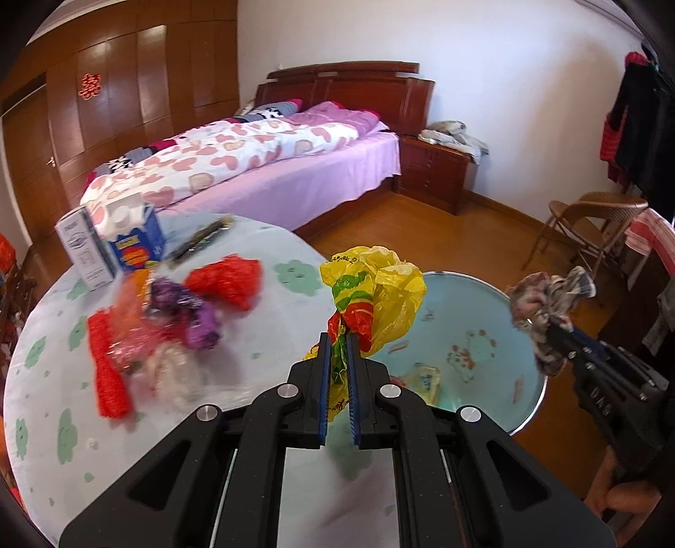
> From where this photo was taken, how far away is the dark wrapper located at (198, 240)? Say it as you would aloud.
three hundred thirty-six millimetres
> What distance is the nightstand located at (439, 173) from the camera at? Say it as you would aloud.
one thousand six hundred twenty millimetres
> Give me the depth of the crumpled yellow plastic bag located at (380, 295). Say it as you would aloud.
one hundred twenty-seven millimetres
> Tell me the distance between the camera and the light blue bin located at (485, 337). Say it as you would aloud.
three hundred twenty-seven millimetres
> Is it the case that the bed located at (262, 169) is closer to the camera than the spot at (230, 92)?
yes
